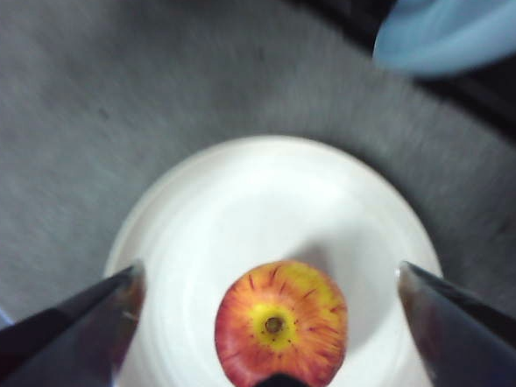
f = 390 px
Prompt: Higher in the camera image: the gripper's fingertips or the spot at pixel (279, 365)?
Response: the gripper's fingertips

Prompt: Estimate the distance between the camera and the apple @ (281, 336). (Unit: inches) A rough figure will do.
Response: 7

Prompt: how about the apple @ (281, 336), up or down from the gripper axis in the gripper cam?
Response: down

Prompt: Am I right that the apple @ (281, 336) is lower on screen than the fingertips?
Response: yes

